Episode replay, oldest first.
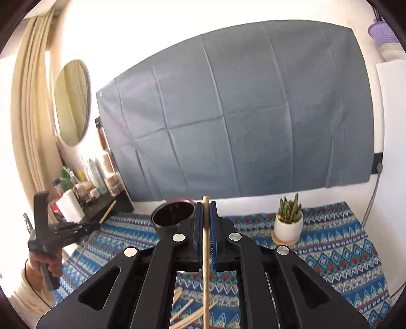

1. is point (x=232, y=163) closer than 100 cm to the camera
yes
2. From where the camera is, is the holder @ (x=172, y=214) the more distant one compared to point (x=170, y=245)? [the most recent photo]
yes
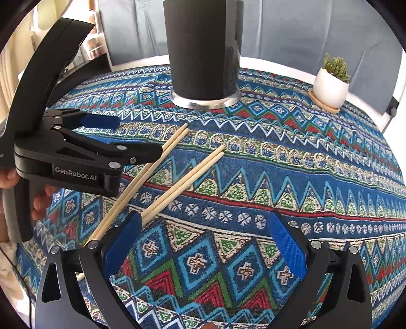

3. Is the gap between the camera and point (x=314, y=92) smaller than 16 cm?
no
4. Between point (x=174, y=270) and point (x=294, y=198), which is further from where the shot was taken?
point (x=294, y=198)
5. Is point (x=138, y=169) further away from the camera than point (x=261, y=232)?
yes
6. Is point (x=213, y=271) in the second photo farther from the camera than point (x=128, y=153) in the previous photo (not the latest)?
no
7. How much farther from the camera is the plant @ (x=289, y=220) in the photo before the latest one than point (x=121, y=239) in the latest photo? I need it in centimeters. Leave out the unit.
24.1
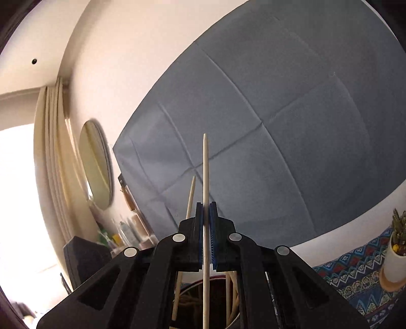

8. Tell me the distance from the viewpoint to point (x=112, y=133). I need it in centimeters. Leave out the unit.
62.8
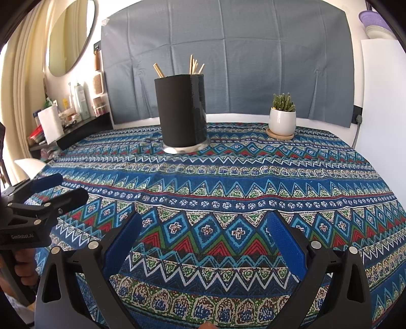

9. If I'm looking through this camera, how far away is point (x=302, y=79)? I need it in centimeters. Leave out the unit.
43.1
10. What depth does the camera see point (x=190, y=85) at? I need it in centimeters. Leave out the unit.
26.7
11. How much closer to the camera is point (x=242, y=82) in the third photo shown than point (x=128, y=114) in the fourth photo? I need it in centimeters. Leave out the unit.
35.6
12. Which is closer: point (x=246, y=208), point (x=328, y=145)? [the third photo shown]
point (x=328, y=145)
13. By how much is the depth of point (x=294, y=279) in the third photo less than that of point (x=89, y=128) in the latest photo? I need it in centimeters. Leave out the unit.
51.4
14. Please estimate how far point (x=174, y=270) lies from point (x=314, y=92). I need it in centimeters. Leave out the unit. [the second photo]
37.6
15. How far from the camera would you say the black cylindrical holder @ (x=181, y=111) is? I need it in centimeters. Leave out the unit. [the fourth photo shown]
28.9
